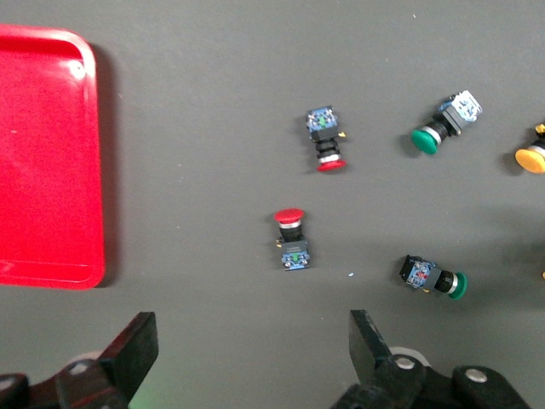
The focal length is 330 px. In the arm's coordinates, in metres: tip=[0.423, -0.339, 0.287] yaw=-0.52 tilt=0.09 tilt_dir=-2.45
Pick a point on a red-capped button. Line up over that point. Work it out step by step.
Red-capped button: at (286, 216)
Where the gripper would land: (274, 216)
Gap right in the image ≈ 0.016 m
Gap up in the image ≈ 0.006 m
Image right, in the arm's axes = (cos(yaw), sin(yaw)) = (cos(-0.52), sin(-0.52)) = (0.868, -0.497)
Image up, in the arm's axes = (-sin(yaw), cos(yaw)) = (0.497, 0.868)
Move = gap right × image right + gap up × image up = 0.016 × (0.868, -0.497) + 0.006 × (0.497, 0.868) = (0.017, -0.003) m
Target = tip + move = (0.423, -0.339) + (0.017, -0.003) = (0.440, -0.342) m
Length of the move = √(0.017² + (-0.003)²) = 0.017 m
Lined up already (within 0.02 m)? 0.017 < 0.02, so yes
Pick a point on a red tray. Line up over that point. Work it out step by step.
Red tray: at (52, 240)
Where the gripper would land: (274, 216)
Gap right in the image ≈ -0.319 m
Gap up in the image ≈ -0.029 m
Image right, in the arm's axes = (cos(yaw), sin(yaw)) = (cos(-0.52), sin(-0.52)) = (0.868, -0.497)
Image up, in the arm's axes = (-sin(yaw), cos(yaw)) = (0.497, 0.868)
Move = gap right × image right + gap up × image up = -0.319 × (0.868, -0.497) + (-0.029) × (0.497, 0.868) = (-0.291, 0.133) m
Target = tip + move = (0.423, -0.339) + (-0.291, 0.133) = (0.132, -0.206) m
Length of the move = √((-0.291)² + 0.133²) = 0.320 m
Lined up already (within 0.02 m)? 0.320 ≥ 0.02, so no
